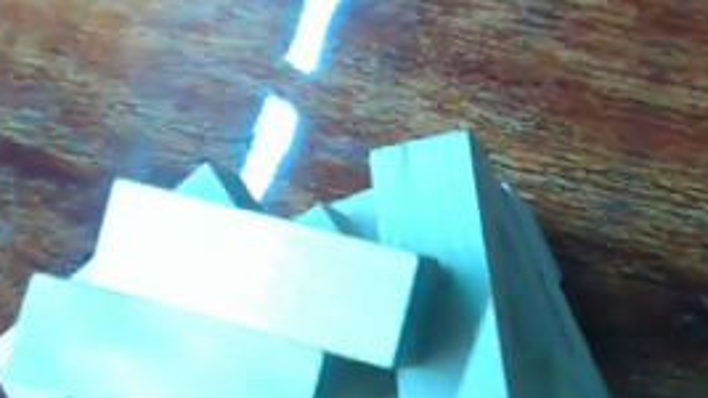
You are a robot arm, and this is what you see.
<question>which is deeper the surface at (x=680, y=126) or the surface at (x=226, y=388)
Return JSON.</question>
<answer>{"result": "surface at (x=680, y=126)"}</answer>
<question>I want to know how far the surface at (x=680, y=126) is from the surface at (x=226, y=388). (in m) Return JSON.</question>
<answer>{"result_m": 0.16}</answer>
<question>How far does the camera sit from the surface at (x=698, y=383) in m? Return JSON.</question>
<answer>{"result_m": 0.32}</answer>
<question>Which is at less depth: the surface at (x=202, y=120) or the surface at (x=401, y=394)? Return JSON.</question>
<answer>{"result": "surface at (x=401, y=394)"}</answer>
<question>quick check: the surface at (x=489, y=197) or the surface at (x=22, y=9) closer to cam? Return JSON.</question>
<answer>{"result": "surface at (x=489, y=197)"}</answer>
